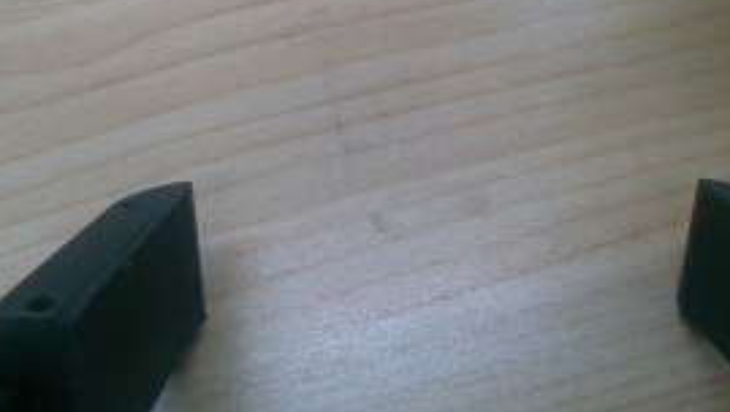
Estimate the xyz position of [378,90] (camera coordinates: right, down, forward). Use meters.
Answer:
(0.003, -0.025, 0.126)

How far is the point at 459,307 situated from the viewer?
108 mm

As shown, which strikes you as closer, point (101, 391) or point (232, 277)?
point (101, 391)

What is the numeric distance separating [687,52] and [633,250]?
0.051 metres

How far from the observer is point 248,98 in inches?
4.97

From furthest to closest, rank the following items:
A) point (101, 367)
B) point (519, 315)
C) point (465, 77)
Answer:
point (465, 77), point (519, 315), point (101, 367)

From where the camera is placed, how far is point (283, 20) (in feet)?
0.441

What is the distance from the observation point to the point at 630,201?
0.115 m

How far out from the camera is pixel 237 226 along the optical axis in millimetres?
116

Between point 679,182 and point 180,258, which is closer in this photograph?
point 180,258

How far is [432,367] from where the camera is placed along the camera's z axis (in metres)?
0.104

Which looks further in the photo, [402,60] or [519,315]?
[402,60]

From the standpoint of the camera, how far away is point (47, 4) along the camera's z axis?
13.8cm

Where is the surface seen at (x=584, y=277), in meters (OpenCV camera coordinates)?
(0.041, 0.013, 0.109)

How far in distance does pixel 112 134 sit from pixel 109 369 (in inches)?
2.77

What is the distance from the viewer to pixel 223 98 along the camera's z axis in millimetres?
127

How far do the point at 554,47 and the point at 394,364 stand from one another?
3.07 inches

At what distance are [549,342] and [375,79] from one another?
0.064 m

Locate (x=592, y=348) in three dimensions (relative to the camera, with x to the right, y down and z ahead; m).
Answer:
(0.040, 0.025, 0.104)

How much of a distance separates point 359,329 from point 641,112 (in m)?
0.075

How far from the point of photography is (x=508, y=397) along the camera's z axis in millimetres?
102

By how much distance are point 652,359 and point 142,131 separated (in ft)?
0.355

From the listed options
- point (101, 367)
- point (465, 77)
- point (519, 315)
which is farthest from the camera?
point (465, 77)
